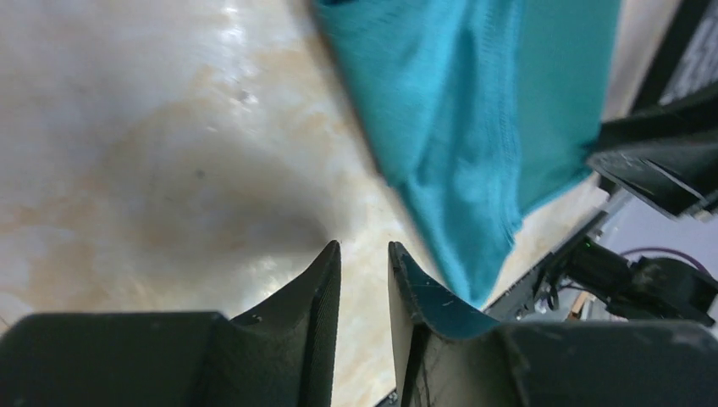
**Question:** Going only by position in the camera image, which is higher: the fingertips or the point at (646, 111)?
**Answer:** the point at (646, 111)

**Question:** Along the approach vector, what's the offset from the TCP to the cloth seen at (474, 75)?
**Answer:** 55 mm

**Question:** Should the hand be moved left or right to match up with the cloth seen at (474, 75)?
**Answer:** right

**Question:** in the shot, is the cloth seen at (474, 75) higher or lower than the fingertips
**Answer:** higher

